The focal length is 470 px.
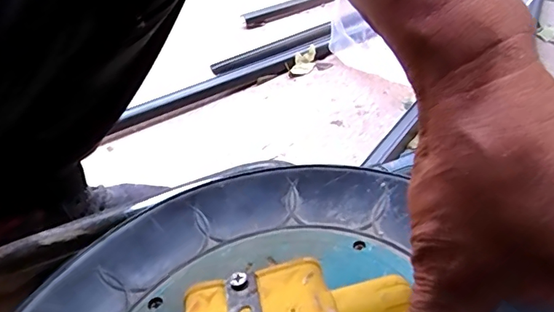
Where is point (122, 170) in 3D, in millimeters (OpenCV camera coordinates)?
(-226, 20, 746)

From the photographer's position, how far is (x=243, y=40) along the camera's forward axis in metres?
1.103

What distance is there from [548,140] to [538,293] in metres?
0.054

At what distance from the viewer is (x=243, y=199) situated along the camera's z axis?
0.317 m

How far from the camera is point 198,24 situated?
1058 mm

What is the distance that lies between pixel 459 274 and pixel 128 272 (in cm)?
19.0

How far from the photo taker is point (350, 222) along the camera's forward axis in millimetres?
292

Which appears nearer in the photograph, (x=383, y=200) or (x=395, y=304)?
(x=395, y=304)

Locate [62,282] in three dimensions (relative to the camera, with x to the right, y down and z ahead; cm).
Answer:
(-11.4, 6.8, 28.0)

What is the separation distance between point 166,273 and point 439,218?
0.174 metres

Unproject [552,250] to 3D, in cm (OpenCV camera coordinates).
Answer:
(9.3, 3.2, 15.2)

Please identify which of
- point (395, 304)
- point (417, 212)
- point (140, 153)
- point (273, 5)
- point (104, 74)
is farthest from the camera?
point (273, 5)

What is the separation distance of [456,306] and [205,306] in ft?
0.348

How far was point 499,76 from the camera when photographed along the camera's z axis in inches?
6.40

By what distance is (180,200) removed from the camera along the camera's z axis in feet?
1.053

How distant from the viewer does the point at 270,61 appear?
86.2 cm

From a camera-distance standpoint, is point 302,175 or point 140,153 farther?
point 140,153

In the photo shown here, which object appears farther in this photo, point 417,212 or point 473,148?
point 417,212

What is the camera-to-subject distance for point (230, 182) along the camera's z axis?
32.6cm

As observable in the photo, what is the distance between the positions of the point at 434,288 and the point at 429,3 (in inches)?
4.20

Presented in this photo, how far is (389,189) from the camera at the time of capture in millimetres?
296

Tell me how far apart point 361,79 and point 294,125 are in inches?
6.28

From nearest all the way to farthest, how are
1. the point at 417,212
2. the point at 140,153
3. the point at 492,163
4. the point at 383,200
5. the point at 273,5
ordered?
the point at 492,163 < the point at 417,212 < the point at 383,200 < the point at 140,153 < the point at 273,5
